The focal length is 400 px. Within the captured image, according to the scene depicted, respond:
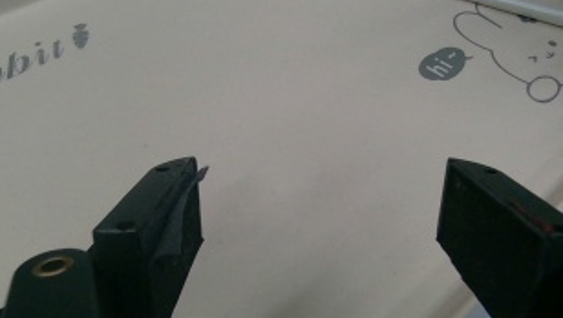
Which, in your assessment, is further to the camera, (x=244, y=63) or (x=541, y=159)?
(x=244, y=63)

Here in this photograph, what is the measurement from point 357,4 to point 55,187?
18.6 cm

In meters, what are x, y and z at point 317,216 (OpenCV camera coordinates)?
(0.014, 0.023, 0.159)

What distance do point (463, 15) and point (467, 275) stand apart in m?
0.190

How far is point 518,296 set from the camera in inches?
2.88

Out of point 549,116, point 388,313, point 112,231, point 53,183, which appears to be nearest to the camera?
point 112,231

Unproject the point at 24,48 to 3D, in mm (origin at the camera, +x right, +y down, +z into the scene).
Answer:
(-134, -58, 207)

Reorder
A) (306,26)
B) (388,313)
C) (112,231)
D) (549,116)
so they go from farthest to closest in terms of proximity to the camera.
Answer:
(306,26)
(549,116)
(388,313)
(112,231)

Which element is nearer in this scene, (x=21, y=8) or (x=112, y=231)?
(x=112, y=231)

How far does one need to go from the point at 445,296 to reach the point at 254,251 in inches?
2.81

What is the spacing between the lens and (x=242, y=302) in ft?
0.457

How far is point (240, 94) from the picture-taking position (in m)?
0.194

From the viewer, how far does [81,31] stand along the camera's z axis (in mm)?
215

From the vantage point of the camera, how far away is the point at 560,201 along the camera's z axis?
159mm

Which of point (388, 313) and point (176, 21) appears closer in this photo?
point (388, 313)

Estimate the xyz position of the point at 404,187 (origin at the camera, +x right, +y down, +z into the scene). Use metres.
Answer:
(0.052, 0.012, 0.167)

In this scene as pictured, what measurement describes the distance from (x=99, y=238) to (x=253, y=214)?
3.68 inches

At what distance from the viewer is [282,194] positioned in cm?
16.4

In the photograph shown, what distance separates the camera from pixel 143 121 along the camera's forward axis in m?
0.183

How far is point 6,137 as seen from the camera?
176 millimetres

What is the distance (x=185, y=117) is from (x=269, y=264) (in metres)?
0.080

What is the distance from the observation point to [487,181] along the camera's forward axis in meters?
0.086

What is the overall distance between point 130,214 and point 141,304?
16 millimetres
